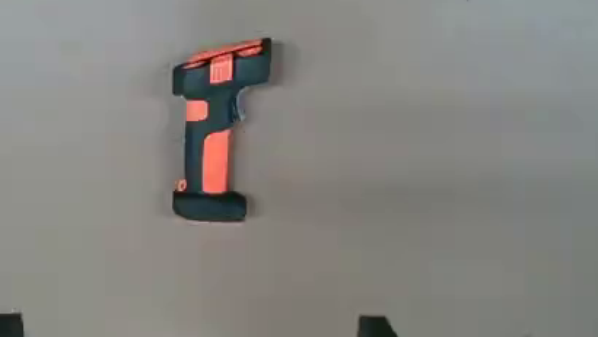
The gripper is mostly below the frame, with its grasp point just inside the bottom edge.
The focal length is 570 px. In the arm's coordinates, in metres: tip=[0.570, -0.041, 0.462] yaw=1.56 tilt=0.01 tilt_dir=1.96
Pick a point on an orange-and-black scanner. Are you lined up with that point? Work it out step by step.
Orange-and-black scanner: at (210, 80)
Going straight down, the gripper lands at: (219, 139)
Error right in the picture ≈ -0.008 m
Error up in the picture ≈ 0.059 m
Picture right, in the arm's axes = (cos(yaw), sin(yaw)) = (cos(1.56), sin(1.56)) = (0.011, 1.000)
Picture up, in the arm's axes = (-sin(yaw), cos(yaw)) = (-1.000, 0.011)
Move = error right * picture right + error up * picture up = -0.008 * (0.011, 1.000) + 0.059 * (-1.000, 0.011) = (-0.059, -0.007) m
New position = tip + move = (0.570, -0.041) + (-0.059, -0.007) = (0.511, -0.048) m
Length of the move = sqrt((-0.059)^2 + (-0.007)^2) = 0.059 m
Lined up (within 0.02 m)? 0.059 >= 0.02, so no
